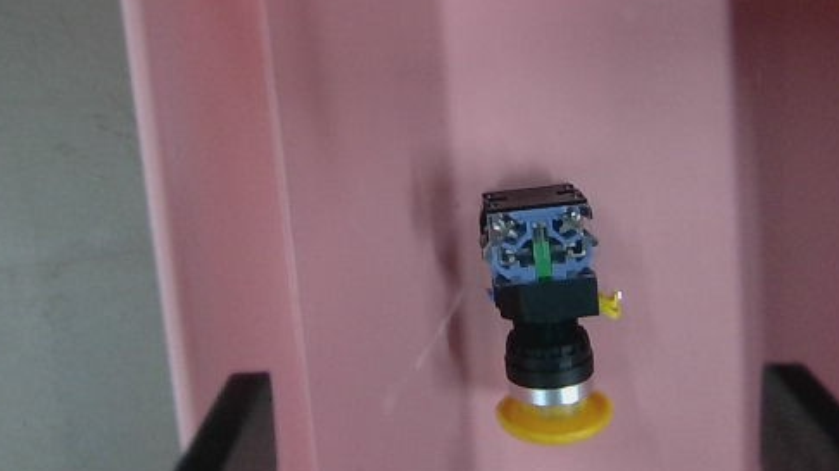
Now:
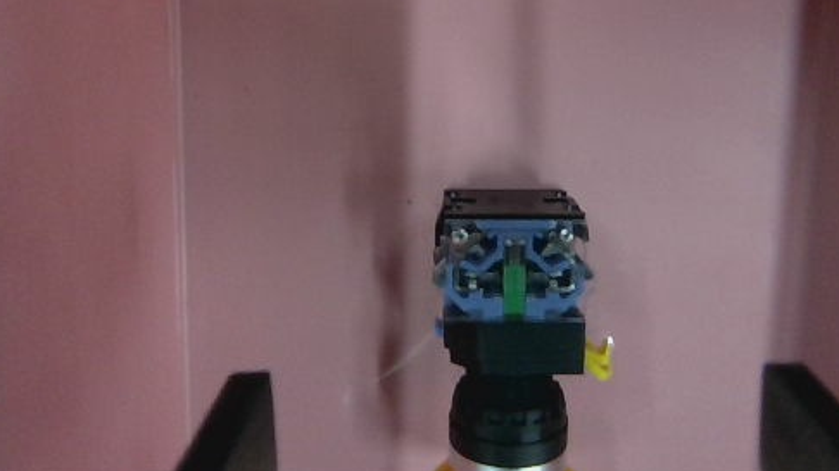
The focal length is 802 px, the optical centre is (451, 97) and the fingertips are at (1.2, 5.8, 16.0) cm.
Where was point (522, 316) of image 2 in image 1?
[550, 278]
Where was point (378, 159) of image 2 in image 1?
[431, 179]
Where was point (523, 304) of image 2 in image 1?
[550, 269]
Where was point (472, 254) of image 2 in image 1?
[509, 237]
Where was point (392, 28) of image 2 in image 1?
[431, 80]
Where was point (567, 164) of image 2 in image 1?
[571, 165]
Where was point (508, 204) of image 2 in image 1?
[531, 198]
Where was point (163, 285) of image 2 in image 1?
[281, 288]
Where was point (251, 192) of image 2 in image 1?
[338, 210]
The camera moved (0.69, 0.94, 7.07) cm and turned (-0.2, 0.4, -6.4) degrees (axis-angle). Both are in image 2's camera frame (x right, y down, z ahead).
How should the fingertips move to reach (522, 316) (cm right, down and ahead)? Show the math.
Same point in image 1: (550, 278)
Lens distortion: small
With the camera's turn undone = (550, 278) rotated by (0.2, -0.4, 6.4) degrees = (524, 285)
Shift in y = 285 − 316 = -31 px
Pixels from centre = 285 − 97 = 188 px
Depth = (focal length × move down − pixels from centre × move ahead) / shift = (802 × 0.94 − 188 × 7.07) / (-31) = (753.88 − 1329.16) / (-31) = -575.28 / (-31) = 18.6 cm
Right of the camera = (x − centre x) × depth / focal length = (522 − 451) × 18.6 / 802 = 1.6 cm
Down from the camera = (y − centre y) × depth / focal length = (316 − 97) × 18.6 / 802 = 5.1 cm
Offset = (right, down, depth) − fingertips = (1.6, 5.1, 18.6) − (1.2, 5.8, 16.0) = (0.4, -0.7, 2.6) cm
Between the fingers? no
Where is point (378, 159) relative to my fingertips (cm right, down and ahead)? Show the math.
Same point in image 1: (431, 179)
Lens distortion: small
With the camera's turn undone = (431, 179) rotated by (0.2, -0.4, 6.4) degrees = (417, 173)
Shift in x = 417 − 378 = 39 px
Pixels from centre = 417 − 451 = -34 px
Depth = (focal length × move right − pixels from centre × move ahead) / shift = (802 × 0.69 − (-34) × 7.07) / 39 = (553.38 − (-240.38)) / 39 = 793.76 / 39 = 20.4 cm
Right of the camera = (x − centre x) × depth / focal length = (378 − 451) × 20.4 / 802 = -1.9 cm
Down from the camera = (y − centre y) × depth / focal length = (159 − 97) × 20.4 / 802 = 1.6 cm
Offset = (right, down, depth) − fingertips = (-1.9, 1.6, 20.4) − (1.2, 5.8, 16.0) = (-3.1, -4.2, 4.4) cm
Between the fingers? no
